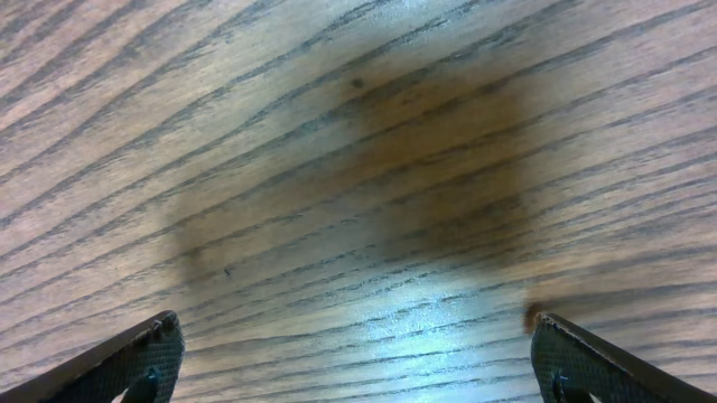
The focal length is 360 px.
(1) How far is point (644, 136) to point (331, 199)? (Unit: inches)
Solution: 3.0 in
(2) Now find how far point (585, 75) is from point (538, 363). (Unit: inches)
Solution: 2.8 in
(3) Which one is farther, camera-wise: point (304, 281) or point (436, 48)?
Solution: point (304, 281)
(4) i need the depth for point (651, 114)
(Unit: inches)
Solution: 3.2 in
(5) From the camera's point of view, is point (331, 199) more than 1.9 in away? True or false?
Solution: true
